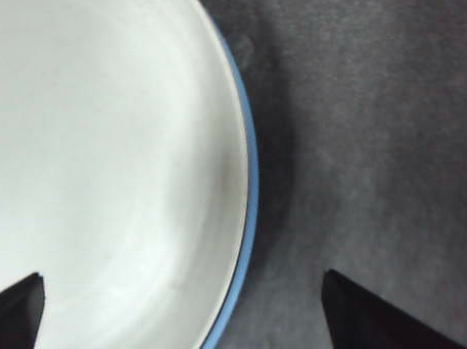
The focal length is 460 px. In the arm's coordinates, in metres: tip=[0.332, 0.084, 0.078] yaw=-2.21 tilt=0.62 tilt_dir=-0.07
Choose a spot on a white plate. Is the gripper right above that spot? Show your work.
White plate: at (49, 120)
Going straight down, the gripper lands at: (217, 278)
Offset right in the image ≈ -0.077 m
Offset up in the image ≈ 0.062 m
Image right, in the arm's axes = (cos(yaw), sin(yaw)) = (cos(-2.21), sin(-2.21)) = (-0.597, -0.803)
Image up, in the arm's axes = (-sin(yaw), cos(yaw)) = (0.803, -0.597)
Move = offset right × image right + offset up × image up = -0.077 × (-0.597, -0.803) + 0.062 × (0.803, -0.597) = (0.096, 0.025) m
New position = tip + move = (0.332, 0.084) + (0.096, 0.025) = (0.428, 0.109) m
Length of the move = √(0.096² + 0.025²) = 0.099 m
Lined up (within 0.02 m)? 0.099 ≥ 0.02, so no
